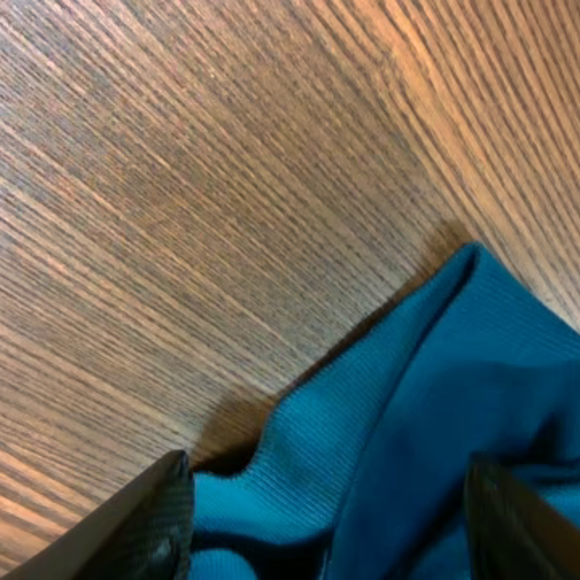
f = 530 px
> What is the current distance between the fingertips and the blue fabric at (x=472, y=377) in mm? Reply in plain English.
Approximately 64 mm.
